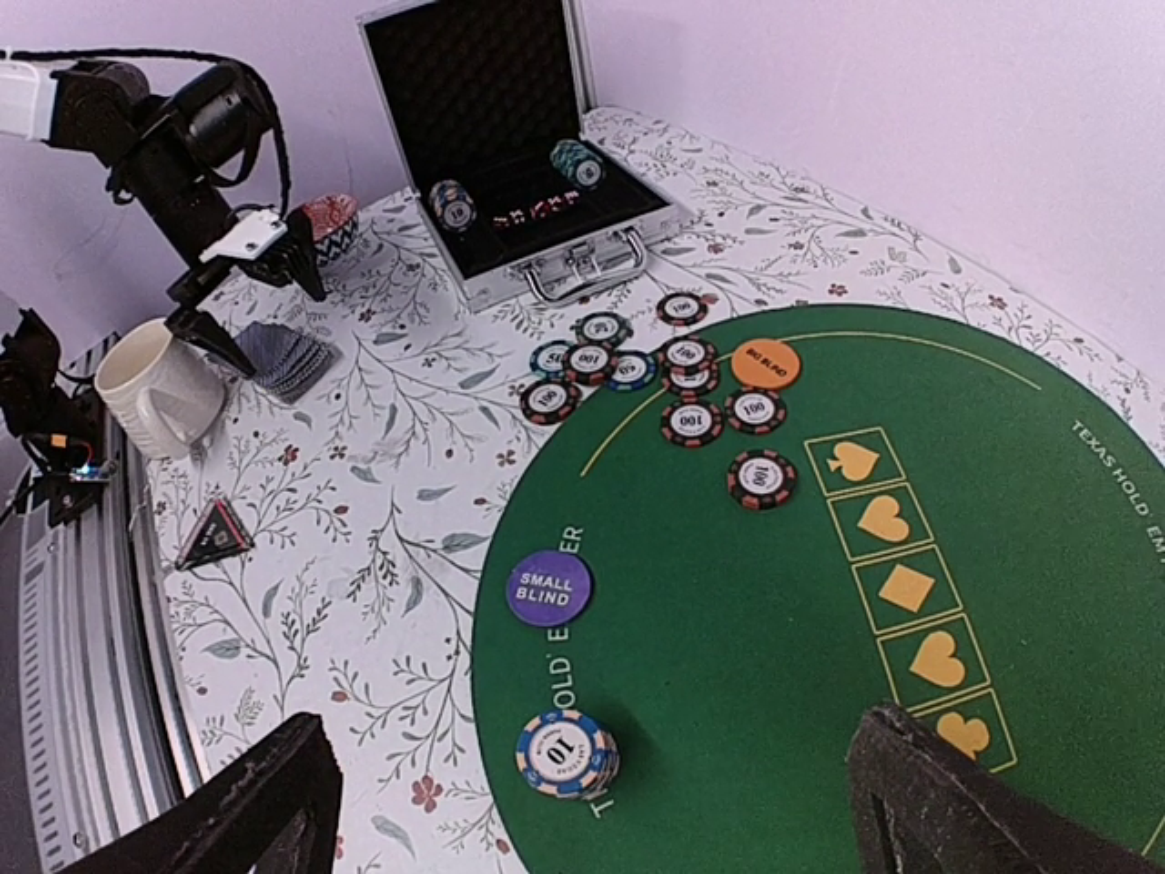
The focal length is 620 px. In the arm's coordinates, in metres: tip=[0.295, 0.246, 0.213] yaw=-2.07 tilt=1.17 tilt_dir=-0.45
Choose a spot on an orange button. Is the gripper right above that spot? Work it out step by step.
Orange button: pixel (767, 363)
Going straight down, the gripper lands at: (651, 837)
Gap right in the image ≈ 0.104 m
Gap up in the image ≈ 0.291 m
Image right, in the arm's axes = (cos(yaw), sin(yaw)) = (cos(-2.07), sin(-2.07)) = (-0.479, -0.878)
Image up, in the arm's axes = (-sin(yaw), cos(yaw)) = (0.878, -0.479)
Move = gap right × image right + gap up × image up = 0.104 × (-0.479, -0.878) + 0.291 × (0.878, -0.479) = (0.206, -0.231) m
Target = tip + move = (0.295, 0.246) + (0.206, -0.231) = (0.501, 0.015) m
Length of the move = √(0.206² + (-0.231)²) = 0.310 m
Lined up (within 0.02 m)? 0.310 ≥ 0.02, so no
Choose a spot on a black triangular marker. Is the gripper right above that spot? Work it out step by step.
Black triangular marker: pixel (219, 534)
Going straight down, the gripper lands at: (651, 837)
Gap right in the image ≈ -0.293 m
Gap up in the image ≈ 0.188 m
Image right, in the arm's axes = (cos(yaw), sin(yaw)) = (cos(-2.07), sin(-2.07)) = (-0.479, -0.878)
Image up, in the arm's axes = (-sin(yaw), cos(yaw)) = (0.878, -0.479)
Move = gap right × image right + gap up × image up = -0.293 × (-0.479, -0.878) + 0.188 × (0.878, -0.479) = (0.305, 0.167) m
Target = tip + move = (0.295, 0.246) + (0.305, 0.167) = (0.600, 0.413) m
Length of the move = √(0.305² + 0.167²) = 0.348 m
Lined up (within 0.02 m)? 0.348 ≥ 0.02, so no
